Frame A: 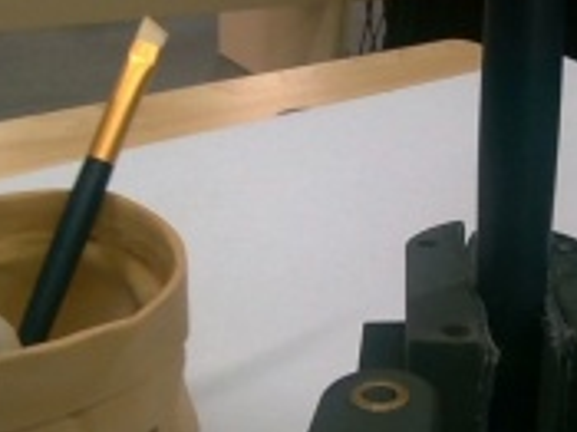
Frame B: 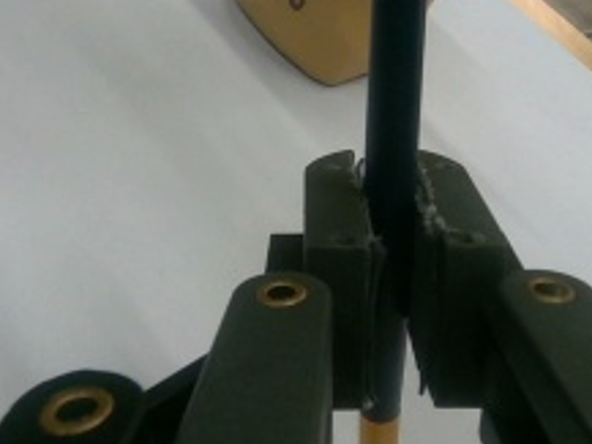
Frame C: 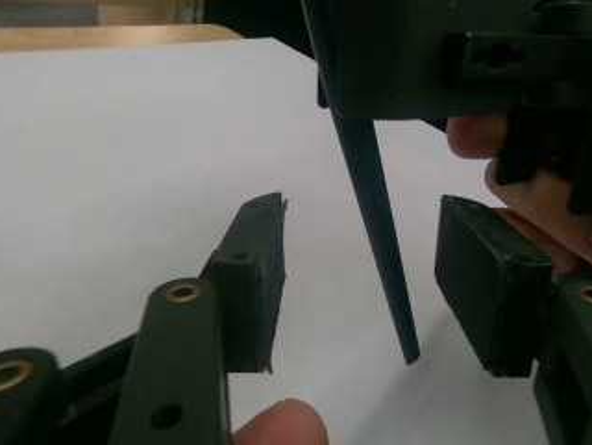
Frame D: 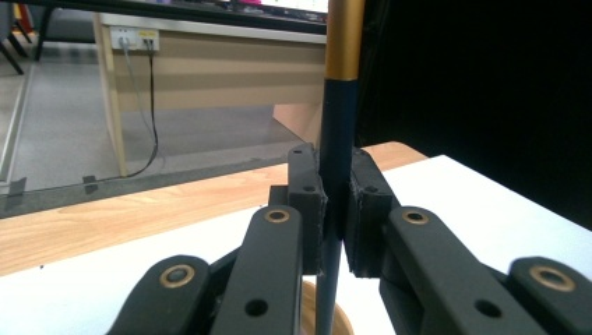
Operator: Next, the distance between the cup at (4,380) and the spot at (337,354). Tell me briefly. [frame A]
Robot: Estimated: 14 centimetres.
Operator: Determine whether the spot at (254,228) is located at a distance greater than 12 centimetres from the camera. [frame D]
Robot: no
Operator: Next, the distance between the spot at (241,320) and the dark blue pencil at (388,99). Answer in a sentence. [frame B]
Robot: That's roughly 4 centimetres.
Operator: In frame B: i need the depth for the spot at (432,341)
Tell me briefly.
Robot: 8 centimetres.
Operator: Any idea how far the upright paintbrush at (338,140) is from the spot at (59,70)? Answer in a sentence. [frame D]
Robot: They're about 345 centimetres apart.
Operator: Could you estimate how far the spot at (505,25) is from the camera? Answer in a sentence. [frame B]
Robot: The depth is 35 centimetres.
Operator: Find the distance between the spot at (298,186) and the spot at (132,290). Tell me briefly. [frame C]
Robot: Straight line: 14 centimetres.
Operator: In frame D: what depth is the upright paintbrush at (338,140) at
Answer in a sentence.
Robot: I'd estimate 8 centimetres.
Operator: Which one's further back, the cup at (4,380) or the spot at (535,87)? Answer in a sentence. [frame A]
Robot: It's the cup at (4,380).
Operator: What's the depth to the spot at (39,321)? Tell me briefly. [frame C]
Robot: Around 17 centimetres.
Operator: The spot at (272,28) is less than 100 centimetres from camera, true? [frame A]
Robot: no
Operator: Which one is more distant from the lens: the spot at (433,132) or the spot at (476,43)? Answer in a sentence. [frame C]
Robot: The farther one is the spot at (433,132).
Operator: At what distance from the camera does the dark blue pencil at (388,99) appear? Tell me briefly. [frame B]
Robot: Estimated at 9 centimetres.
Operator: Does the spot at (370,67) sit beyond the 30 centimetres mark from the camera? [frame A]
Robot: yes
